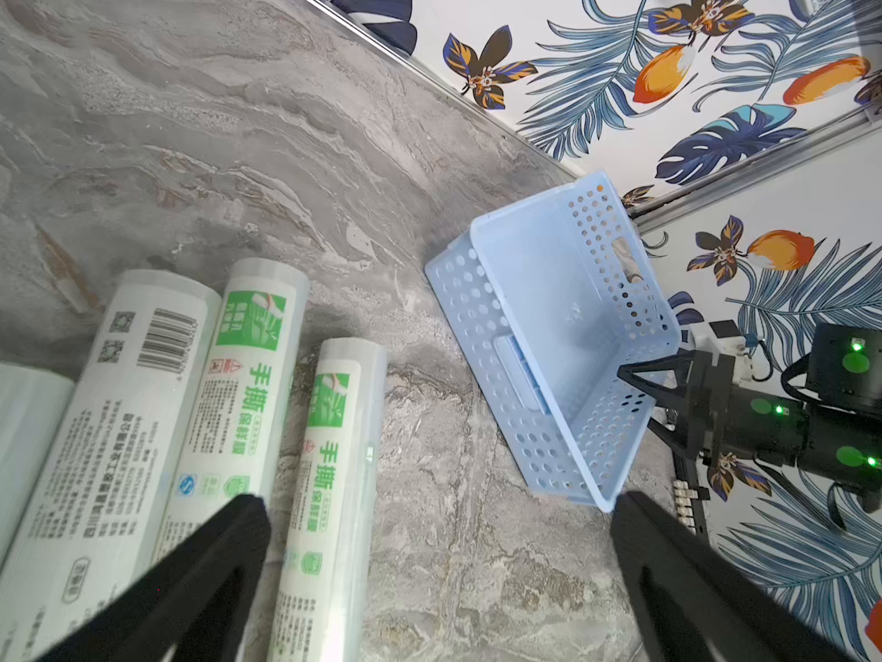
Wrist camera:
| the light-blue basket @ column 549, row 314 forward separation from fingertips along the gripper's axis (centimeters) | 36.4 |
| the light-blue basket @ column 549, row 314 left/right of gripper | right |
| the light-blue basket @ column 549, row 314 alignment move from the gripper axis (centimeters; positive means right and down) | (13.6, 14.0) |
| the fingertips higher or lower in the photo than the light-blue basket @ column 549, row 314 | lower |
